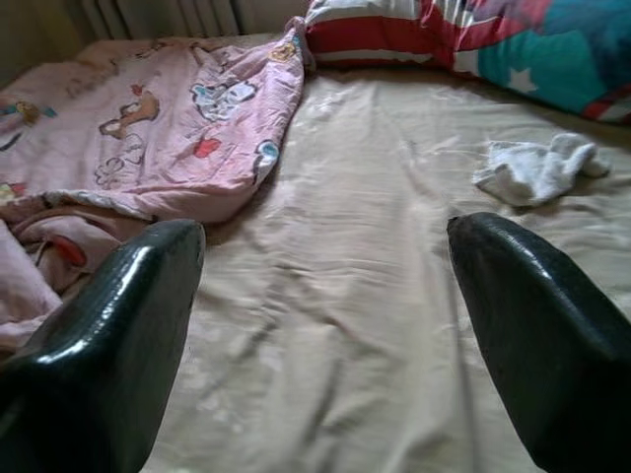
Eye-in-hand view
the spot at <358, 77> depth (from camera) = 95.5 cm
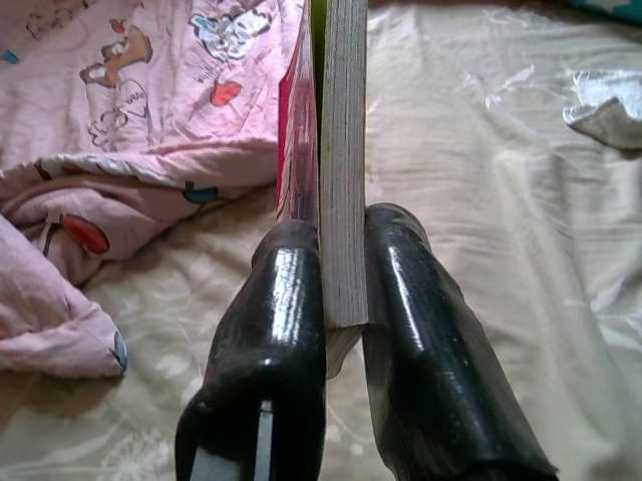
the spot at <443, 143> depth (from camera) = 53.3 cm
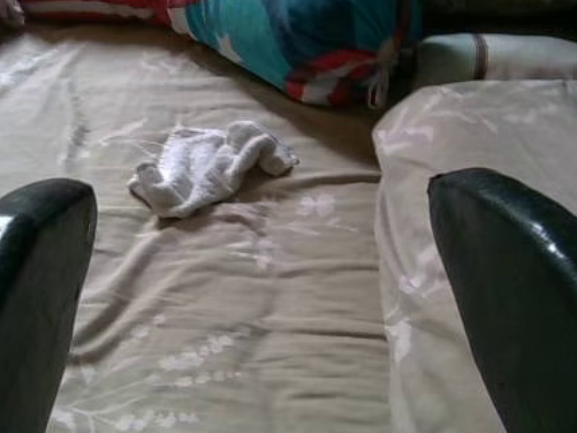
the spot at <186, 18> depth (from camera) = 81.9 cm
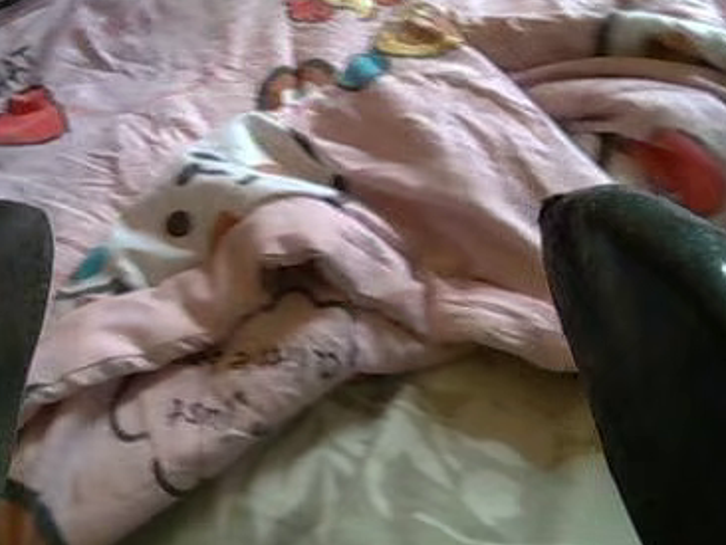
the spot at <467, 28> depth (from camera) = 53.6 cm
